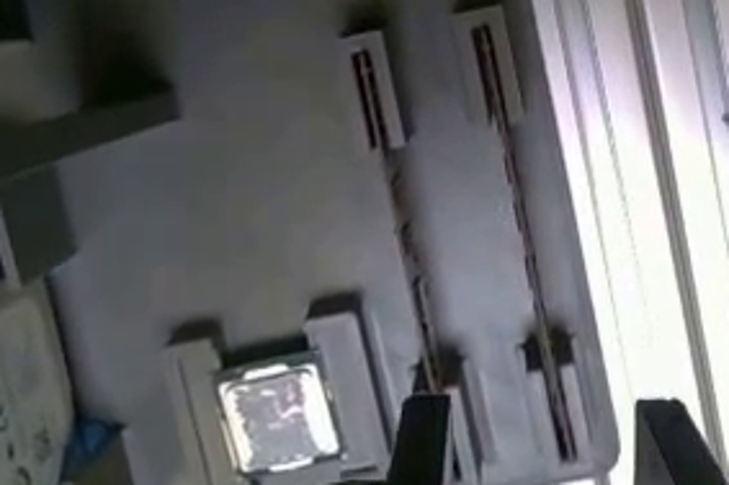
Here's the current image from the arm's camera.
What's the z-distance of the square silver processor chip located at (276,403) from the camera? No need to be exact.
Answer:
Somewhere near 32 cm.
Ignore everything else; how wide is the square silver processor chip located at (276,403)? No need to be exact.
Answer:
Probably around 3 cm.
